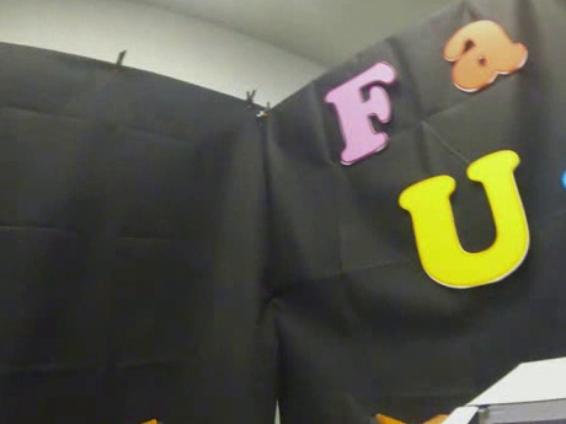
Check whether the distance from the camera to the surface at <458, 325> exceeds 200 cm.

no

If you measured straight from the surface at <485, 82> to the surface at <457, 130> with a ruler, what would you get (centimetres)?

roughly 16.8 cm

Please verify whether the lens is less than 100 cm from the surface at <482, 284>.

yes

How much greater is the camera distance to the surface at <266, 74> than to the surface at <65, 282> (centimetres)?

roughly 154.4 cm

